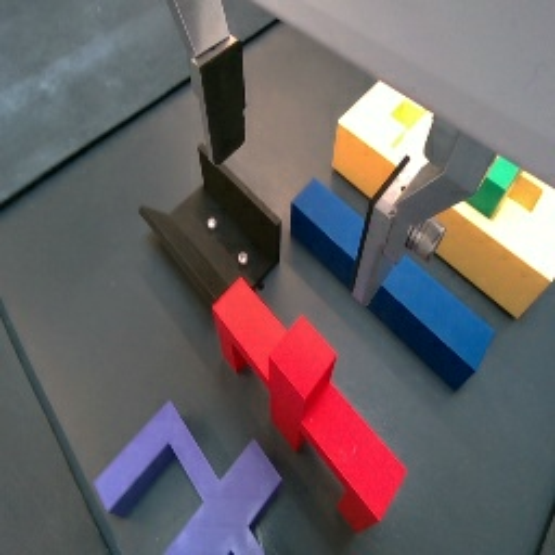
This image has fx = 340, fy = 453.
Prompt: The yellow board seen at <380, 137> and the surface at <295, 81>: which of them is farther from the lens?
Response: surface at <295, 81>

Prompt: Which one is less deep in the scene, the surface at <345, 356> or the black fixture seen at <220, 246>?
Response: surface at <345, 356>

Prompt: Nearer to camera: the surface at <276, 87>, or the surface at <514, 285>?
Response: surface at <514, 285>

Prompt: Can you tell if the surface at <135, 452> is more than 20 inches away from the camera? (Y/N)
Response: N

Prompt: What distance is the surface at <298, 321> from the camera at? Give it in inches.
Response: 8.5

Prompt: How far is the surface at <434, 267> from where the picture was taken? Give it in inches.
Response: 13.9

